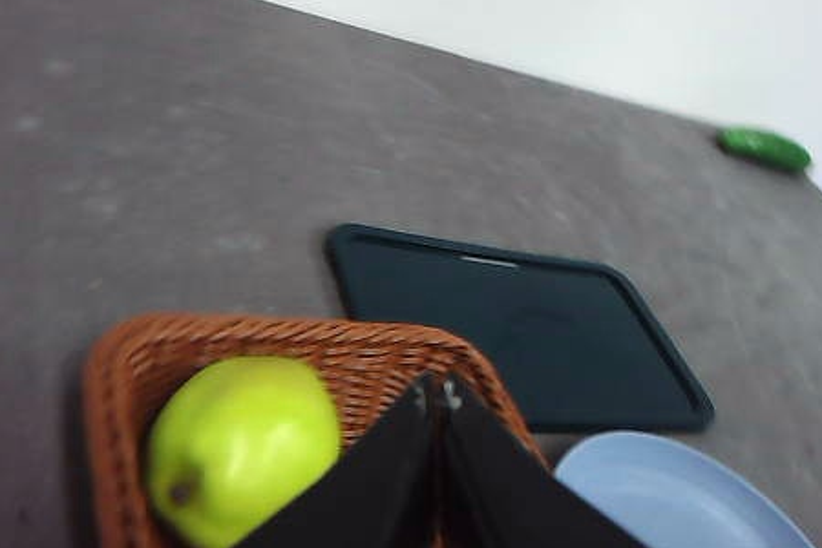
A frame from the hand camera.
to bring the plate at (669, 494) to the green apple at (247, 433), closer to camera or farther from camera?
closer
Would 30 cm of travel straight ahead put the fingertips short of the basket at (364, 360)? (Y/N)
N
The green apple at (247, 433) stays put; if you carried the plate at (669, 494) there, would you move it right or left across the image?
left
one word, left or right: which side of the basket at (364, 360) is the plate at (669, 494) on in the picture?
right
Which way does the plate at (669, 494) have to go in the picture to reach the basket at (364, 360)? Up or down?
up
